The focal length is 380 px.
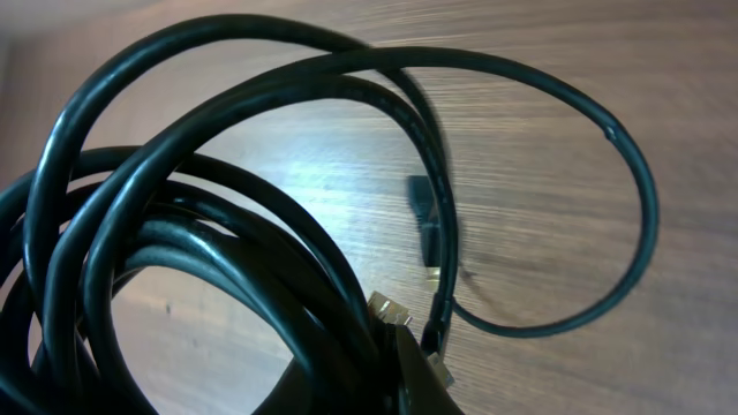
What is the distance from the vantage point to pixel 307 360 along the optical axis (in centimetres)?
6.5

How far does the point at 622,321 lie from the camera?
8.78 inches

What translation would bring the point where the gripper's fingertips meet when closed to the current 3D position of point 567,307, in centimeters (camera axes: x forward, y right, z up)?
(14.2, 12.9, -2.9)

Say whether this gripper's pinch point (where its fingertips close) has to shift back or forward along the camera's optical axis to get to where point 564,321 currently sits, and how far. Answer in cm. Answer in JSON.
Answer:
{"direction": "forward", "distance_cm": 14.2}

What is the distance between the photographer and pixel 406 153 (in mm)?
302

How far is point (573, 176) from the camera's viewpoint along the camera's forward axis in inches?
9.67

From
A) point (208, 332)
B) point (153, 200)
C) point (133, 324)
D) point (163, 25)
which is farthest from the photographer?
point (163, 25)

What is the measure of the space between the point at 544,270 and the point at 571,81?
0.427 feet

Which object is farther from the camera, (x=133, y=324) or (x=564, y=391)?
(x=133, y=324)

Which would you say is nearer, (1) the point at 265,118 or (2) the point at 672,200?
(2) the point at 672,200

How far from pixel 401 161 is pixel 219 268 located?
0.799 ft

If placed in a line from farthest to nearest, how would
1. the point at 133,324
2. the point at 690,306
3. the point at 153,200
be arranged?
the point at 133,324 > the point at 690,306 > the point at 153,200

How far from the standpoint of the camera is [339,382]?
65 mm

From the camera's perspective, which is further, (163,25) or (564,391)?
(163,25)

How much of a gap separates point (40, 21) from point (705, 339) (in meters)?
0.92

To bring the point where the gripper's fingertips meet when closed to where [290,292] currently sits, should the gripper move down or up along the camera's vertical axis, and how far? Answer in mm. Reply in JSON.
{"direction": "up", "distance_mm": 19}

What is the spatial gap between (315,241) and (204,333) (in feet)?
1.14

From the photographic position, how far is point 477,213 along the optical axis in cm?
27.0

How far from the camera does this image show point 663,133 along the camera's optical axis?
0.23m

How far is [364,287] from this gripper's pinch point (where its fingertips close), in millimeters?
209

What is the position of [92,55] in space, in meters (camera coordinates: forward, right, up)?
(0.555, -0.408, 0.226)

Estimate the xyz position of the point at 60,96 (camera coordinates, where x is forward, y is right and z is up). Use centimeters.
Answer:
(58.5, -48.1, 17.5)

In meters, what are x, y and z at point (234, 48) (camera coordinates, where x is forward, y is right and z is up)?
(0.413, -0.145, 0.175)

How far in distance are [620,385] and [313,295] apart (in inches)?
9.24

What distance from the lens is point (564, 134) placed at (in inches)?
9.91

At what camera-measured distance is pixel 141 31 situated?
50.4cm
